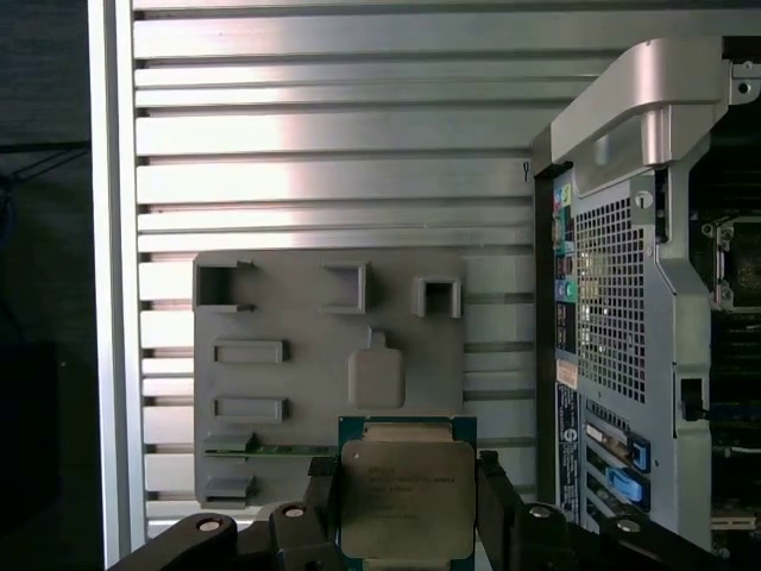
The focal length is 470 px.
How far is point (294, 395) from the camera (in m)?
0.382
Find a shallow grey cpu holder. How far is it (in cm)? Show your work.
Position in the image: (313, 338)
Endpoints: (195, 379), (462, 377)
Apparent span = √((462 − 195)² + (379 − 377)²) = 267 px
Real span ≈ 21.6 cm
Distance = focal length × real span / apparent span = 470 × 21.6 / 267 = 38.0 cm
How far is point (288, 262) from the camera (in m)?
0.382
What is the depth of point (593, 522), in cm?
35.2
